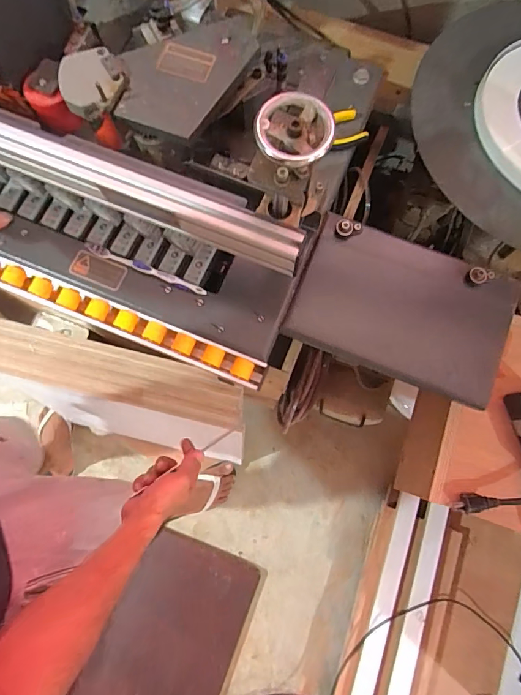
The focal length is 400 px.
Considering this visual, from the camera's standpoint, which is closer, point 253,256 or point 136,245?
point 253,256

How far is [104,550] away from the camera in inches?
18.46

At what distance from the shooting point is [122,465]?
123.3cm

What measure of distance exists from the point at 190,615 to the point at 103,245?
1.051m

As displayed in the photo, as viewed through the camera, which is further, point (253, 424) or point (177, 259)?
point (253, 424)

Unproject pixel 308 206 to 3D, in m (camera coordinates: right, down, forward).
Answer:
(0.056, -0.165, 0.471)

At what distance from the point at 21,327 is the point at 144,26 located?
595mm

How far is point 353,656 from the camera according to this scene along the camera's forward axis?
3.478ft

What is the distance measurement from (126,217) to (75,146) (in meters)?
0.095

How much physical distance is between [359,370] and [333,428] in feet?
1.145

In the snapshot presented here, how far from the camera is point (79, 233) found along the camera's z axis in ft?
1.944

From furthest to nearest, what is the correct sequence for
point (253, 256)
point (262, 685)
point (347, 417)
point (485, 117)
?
point (262, 685)
point (347, 417)
point (485, 117)
point (253, 256)

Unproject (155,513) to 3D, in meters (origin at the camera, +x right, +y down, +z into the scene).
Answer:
(-0.137, 0.216, 0.527)

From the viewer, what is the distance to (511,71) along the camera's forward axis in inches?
24.85

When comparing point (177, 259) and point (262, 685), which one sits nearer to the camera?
point (177, 259)

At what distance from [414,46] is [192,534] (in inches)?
51.85

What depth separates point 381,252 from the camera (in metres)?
0.596

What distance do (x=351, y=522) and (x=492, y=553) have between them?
0.392 metres

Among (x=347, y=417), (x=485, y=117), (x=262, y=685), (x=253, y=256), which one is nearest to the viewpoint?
(x=253, y=256)

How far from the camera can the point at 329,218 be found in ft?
1.946

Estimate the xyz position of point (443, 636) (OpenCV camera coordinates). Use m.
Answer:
(0.490, 0.773, 1.072)

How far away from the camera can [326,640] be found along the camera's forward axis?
110.1 cm

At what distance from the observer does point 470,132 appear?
61.4 centimetres
